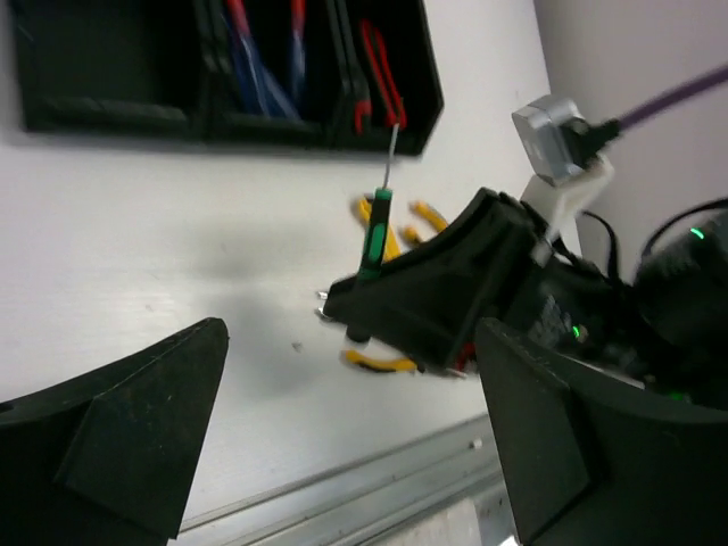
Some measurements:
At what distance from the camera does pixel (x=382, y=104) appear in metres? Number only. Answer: 0.462
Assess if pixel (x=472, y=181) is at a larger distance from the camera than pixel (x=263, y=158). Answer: Yes.
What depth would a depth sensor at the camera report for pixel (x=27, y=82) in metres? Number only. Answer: 0.276
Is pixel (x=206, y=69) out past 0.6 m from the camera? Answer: No.
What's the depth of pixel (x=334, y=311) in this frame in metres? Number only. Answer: 0.264
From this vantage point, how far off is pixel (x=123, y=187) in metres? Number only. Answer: 0.338
